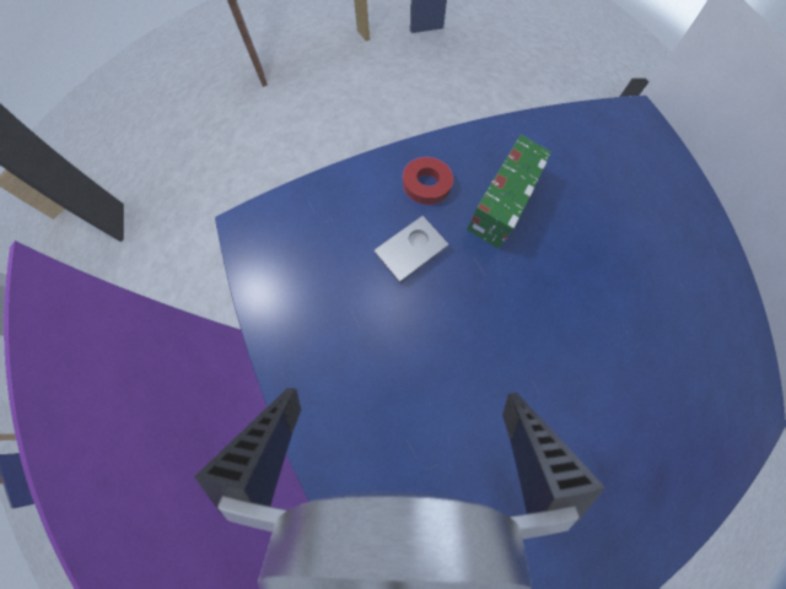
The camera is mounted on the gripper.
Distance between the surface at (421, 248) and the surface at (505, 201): 11.8 cm
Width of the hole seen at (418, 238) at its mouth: 2.5 cm
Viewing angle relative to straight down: 14 deg
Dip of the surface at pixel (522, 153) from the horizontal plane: 0 deg
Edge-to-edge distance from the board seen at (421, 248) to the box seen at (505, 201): 3.9 cm
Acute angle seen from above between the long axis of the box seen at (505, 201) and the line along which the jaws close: 59 deg
